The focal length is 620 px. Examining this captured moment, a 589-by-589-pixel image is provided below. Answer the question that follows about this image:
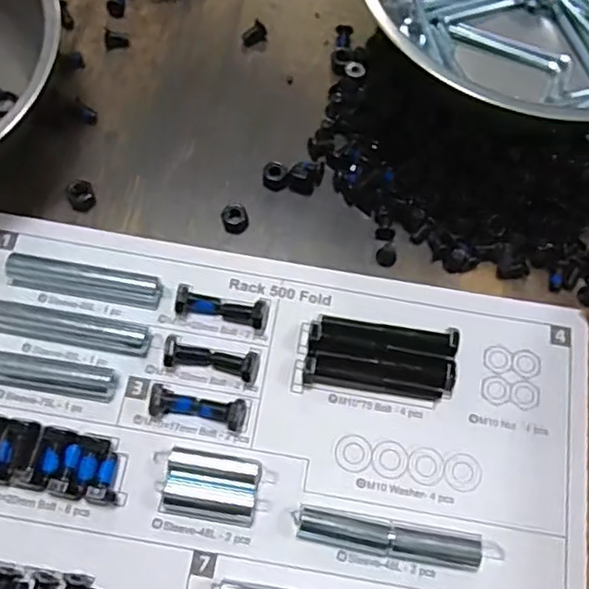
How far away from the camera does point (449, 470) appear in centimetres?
34.8

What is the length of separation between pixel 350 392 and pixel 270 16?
0.279m

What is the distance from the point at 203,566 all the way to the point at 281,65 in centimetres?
32.6

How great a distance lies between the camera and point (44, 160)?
1.309 feet

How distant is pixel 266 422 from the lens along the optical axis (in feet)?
1.152

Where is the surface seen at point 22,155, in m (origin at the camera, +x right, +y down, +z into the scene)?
(-0.173, -0.088, 0.396)

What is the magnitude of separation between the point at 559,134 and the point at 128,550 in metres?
0.342

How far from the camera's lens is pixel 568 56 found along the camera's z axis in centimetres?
39.1

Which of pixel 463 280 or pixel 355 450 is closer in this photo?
pixel 355 450

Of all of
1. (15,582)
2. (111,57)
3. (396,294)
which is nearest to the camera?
(15,582)

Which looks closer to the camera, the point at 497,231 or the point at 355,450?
the point at 355,450

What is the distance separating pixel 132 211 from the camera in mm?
395

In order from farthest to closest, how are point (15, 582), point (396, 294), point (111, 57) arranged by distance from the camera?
point (111, 57), point (396, 294), point (15, 582)

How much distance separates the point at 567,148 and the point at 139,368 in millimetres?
290

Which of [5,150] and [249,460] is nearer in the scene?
[249,460]

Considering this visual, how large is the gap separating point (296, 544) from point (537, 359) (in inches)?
6.92

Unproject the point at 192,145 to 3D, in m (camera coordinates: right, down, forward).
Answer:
(-0.067, -0.099, 0.413)

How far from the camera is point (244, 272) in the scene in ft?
1.255

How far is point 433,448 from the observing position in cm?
35.1

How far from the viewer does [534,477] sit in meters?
0.347

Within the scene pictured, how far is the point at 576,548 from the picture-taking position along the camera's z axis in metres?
0.335

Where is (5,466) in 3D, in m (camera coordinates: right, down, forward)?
(-0.153, 0.091, 0.330)

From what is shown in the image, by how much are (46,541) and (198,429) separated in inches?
3.78
